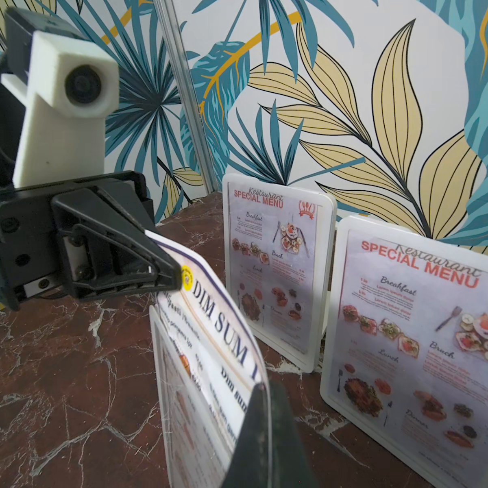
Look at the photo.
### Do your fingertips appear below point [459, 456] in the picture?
No.

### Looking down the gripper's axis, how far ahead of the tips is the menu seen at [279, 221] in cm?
Roughly 23.9 centimetres.

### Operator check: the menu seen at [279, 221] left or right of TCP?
Right.

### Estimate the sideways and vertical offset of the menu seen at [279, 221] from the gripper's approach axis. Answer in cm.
1.3 centimetres to the right, 3.9 centimetres down.

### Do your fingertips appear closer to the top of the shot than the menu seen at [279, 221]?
No.

